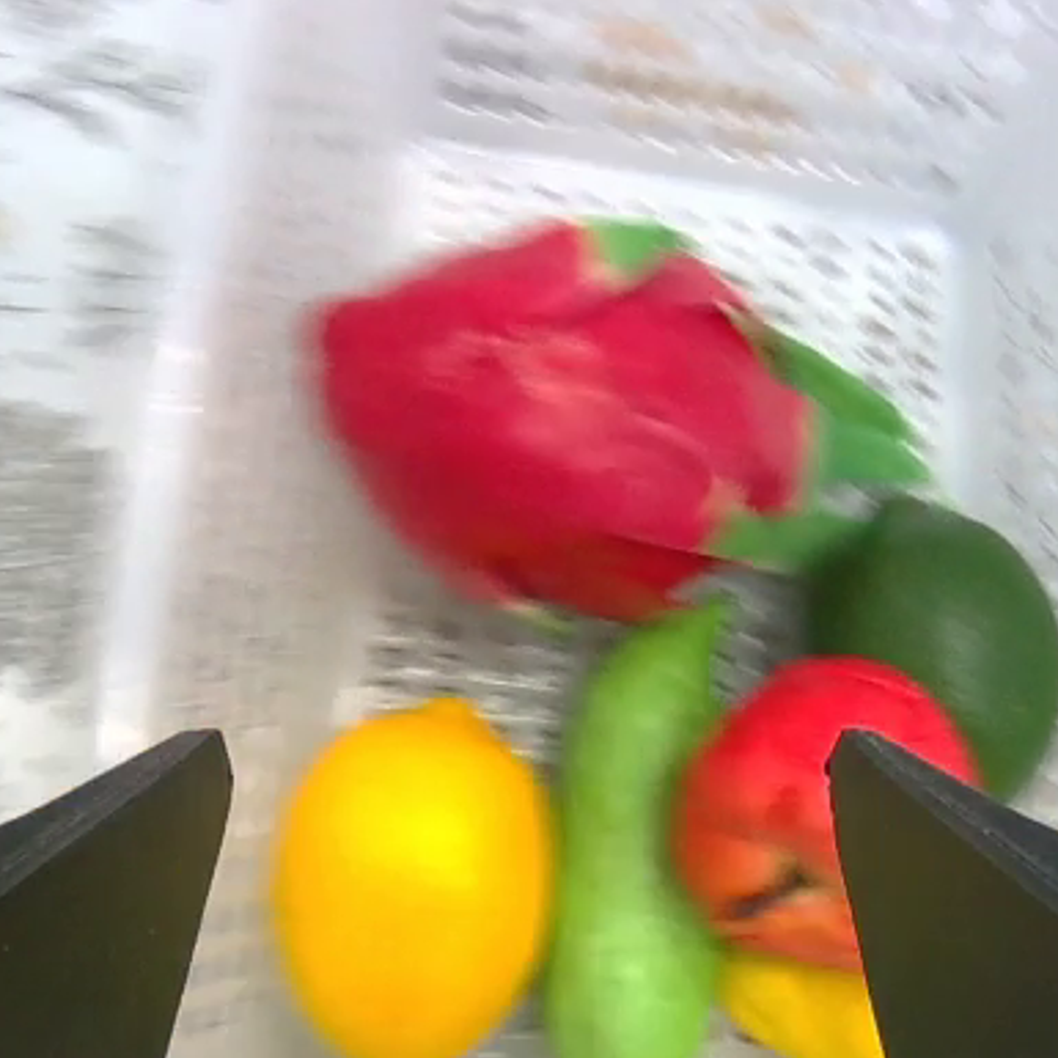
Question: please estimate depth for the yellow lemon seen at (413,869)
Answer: 239 millimetres

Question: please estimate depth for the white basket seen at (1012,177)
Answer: 337 millimetres

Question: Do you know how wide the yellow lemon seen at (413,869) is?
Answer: 76 millimetres

